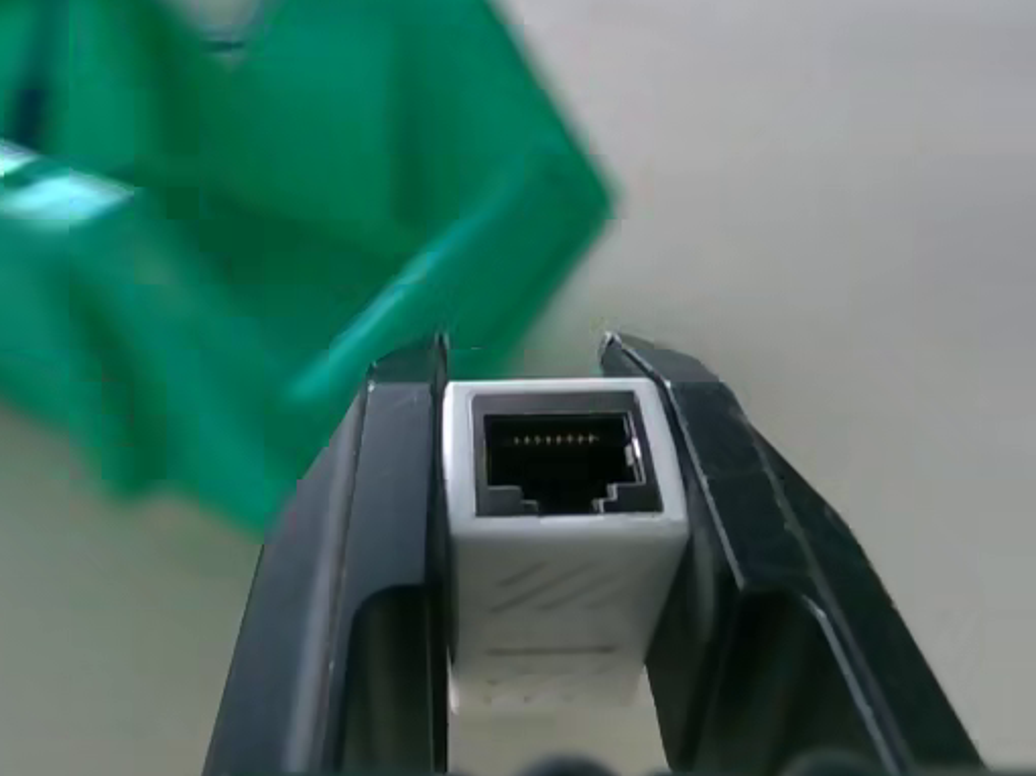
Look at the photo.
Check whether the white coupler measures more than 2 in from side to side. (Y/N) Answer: N
